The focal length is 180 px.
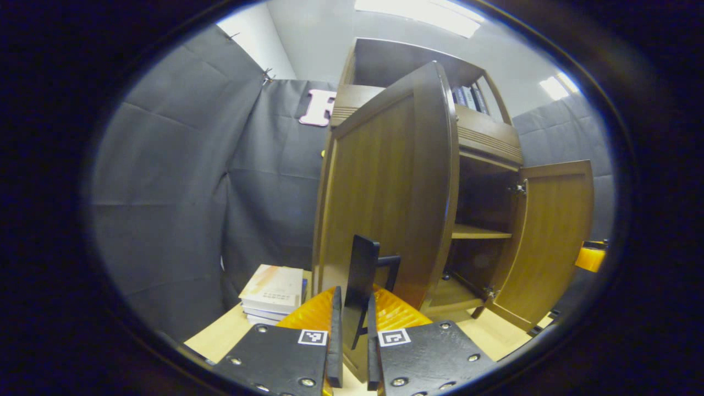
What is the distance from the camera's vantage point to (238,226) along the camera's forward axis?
831 millimetres

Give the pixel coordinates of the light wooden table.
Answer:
(220, 336)

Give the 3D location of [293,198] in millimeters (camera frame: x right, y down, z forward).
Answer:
(-305, -7, 876)

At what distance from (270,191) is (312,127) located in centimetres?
45.0

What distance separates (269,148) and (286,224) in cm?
48.1

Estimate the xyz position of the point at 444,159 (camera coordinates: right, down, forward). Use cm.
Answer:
(7.0, -3.4, 11.6)

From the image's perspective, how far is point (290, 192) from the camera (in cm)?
87.1

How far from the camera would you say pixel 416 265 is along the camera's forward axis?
0.409 ft

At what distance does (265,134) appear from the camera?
2.772 ft

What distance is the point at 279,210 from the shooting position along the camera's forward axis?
0.870 meters

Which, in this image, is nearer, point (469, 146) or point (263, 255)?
point (469, 146)

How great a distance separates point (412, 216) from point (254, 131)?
3.441 feet

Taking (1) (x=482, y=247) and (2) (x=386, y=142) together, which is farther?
(1) (x=482, y=247)

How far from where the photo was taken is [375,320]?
0.078 meters

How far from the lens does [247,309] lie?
1.054ft

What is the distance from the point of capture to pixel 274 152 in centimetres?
85.0

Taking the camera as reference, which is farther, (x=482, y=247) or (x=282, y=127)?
(x=282, y=127)

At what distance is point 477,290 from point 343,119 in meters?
0.778
